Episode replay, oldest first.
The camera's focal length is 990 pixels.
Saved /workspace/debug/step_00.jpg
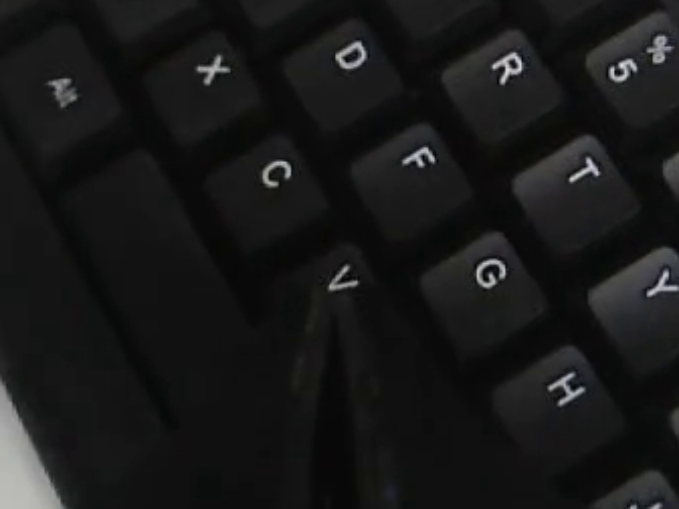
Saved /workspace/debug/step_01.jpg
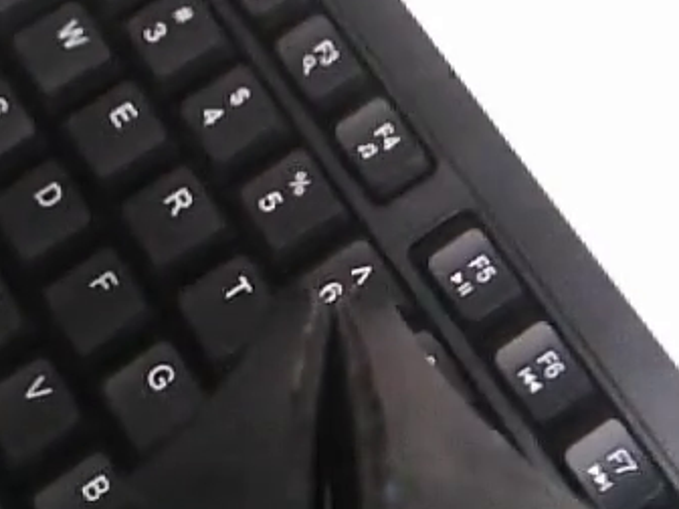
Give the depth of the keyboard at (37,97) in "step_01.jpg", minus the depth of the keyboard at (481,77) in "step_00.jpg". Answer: 3.3 centimetres.
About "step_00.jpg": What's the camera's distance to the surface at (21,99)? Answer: 14.9 centimetres.
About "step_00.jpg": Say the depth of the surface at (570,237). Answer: 14.1 centimetres.
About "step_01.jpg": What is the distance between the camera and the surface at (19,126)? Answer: 17.6 centimetres.
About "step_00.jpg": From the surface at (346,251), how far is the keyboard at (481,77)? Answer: 3.2 centimetres.
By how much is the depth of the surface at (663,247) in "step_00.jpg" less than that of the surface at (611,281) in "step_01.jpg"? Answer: 3.2 centimetres.
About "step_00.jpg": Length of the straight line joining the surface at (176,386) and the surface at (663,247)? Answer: 7.1 centimetres.
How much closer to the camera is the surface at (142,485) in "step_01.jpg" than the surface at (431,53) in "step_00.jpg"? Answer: 7.0 centimetres.
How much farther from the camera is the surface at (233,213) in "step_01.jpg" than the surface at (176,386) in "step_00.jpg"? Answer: 2.9 centimetres.
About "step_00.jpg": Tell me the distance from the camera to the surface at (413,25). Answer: 14.5 centimetres.
